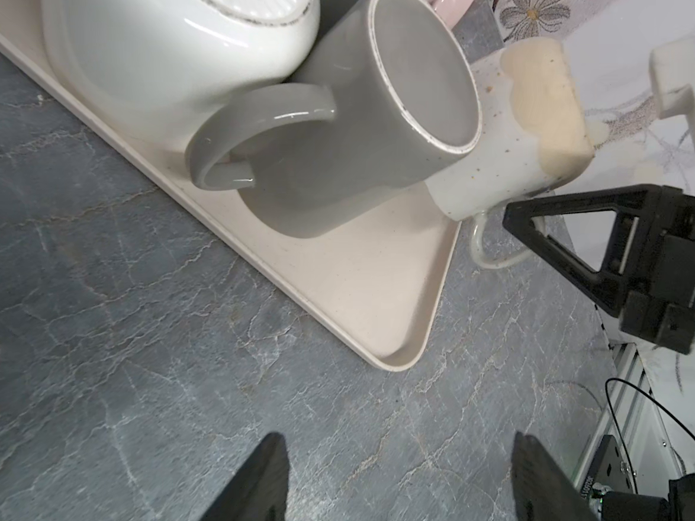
(1) Measured only along the gripper's pointing direction, how far away from the fingertips is the mug seen at x=517, y=131 (inches)? Roughly is fine. Just the number.
Solution: 6
(2) Quick one: is the mug seen at x=517, y=131 leftward of the tool tip? Answer yes or no.
Solution: No.
